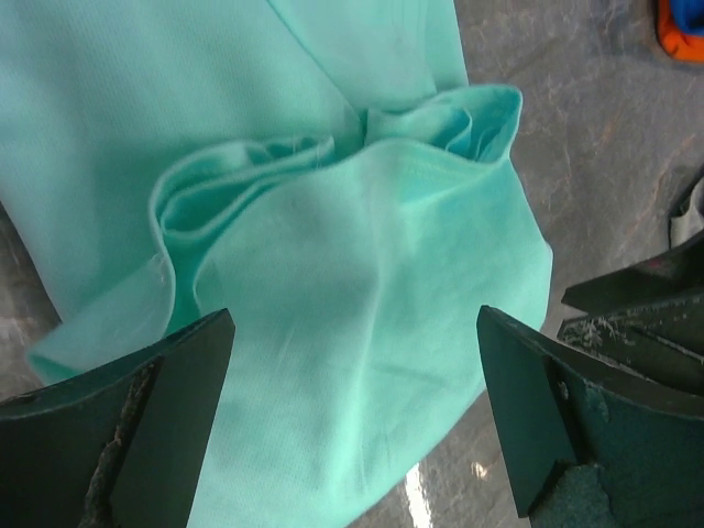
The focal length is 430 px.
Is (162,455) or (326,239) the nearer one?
(162,455)

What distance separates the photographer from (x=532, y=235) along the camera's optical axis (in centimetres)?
21.4

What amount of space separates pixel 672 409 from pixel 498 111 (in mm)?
178

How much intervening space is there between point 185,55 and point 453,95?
120 mm

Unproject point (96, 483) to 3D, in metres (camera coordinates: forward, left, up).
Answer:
(0.073, 0.045, -0.037)

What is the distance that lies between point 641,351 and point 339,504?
6.69 inches

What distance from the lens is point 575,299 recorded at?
0.988 feet

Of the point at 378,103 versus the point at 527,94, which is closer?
the point at 378,103

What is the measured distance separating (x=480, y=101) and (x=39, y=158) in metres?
0.181

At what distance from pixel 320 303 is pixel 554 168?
0.222m

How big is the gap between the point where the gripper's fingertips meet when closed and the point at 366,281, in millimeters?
24

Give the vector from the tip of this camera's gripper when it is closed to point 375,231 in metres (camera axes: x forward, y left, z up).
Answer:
(0.023, -0.009, 0.032)

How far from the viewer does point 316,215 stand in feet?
0.502

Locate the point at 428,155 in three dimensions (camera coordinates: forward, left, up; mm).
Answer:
(168, -27, 43)

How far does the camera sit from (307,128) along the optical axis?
0.515 ft

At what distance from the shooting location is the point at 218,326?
0.135 m

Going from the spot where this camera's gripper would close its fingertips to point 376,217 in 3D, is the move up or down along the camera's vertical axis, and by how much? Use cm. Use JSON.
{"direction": "up", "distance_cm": 3.8}

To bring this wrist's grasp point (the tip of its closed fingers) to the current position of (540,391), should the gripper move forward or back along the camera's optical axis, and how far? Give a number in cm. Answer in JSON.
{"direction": "back", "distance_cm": 5.2}

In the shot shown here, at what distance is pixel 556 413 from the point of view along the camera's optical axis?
9.0 centimetres

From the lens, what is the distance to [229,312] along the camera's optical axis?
6.02 inches

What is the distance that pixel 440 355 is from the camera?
0.204m

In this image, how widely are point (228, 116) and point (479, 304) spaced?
137mm

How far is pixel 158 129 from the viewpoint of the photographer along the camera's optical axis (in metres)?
0.133

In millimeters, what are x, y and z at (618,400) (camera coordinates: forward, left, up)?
(70, -43, -22)

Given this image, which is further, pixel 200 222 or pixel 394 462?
pixel 394 462

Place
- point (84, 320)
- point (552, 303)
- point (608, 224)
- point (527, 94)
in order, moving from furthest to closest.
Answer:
point (608, 224)
point (552, 303)
point (527, 94)
point (84, 320)

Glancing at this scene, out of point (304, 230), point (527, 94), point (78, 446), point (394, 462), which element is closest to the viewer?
point (78, 446)
